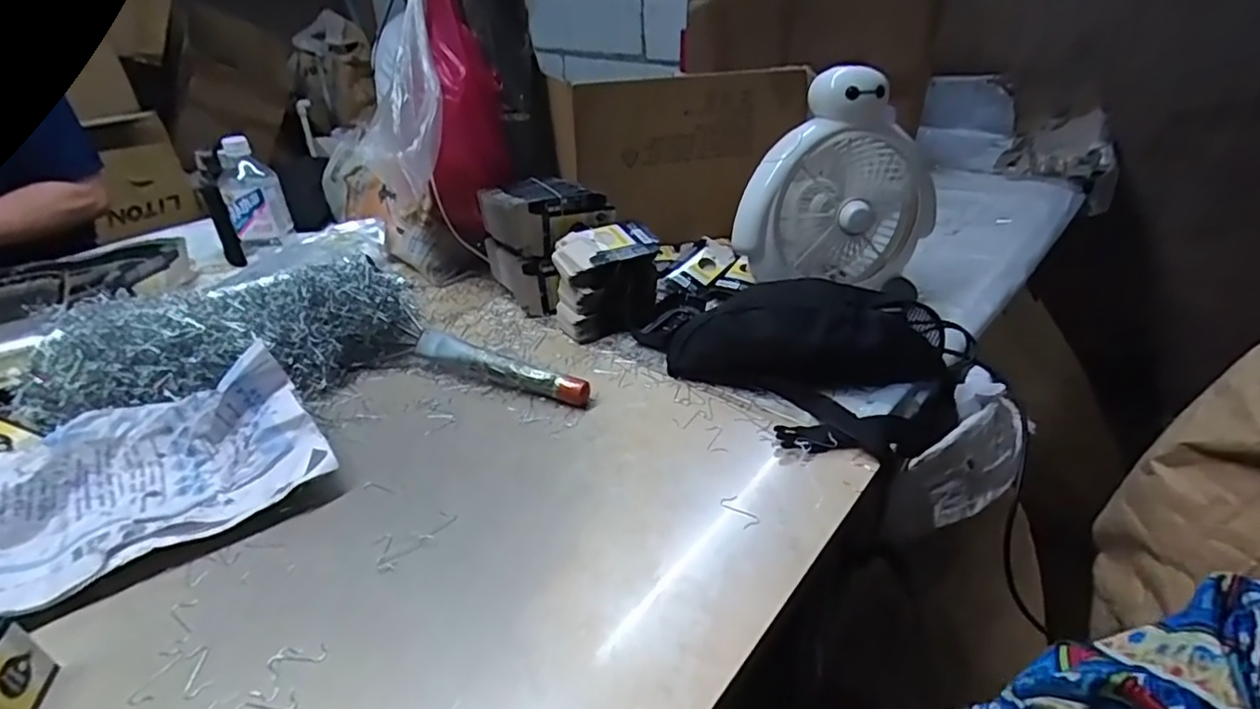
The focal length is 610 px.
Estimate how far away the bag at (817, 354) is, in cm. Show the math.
Endpoints: (660, 346), (954, 404)
Actual size ≈ 31.6 cm
Apparent size = √((954 − 660)² + (404 − 346)²) = 300 px
Distance from the camera = focal length × actual size / apparent size = 610 × 31.6 / 300 = 64.3 cm
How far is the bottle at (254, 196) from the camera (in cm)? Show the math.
Endpoints: (230, 135), (271, 243)
Actual size ≈ 16.3 cm
Apparent size = √((271 − 230)² + (243 − 135)²) = 116 px
Distance from the camera = focal length × actual size / apparent size = 610 × 16.3 / 116 = 85.7 cm
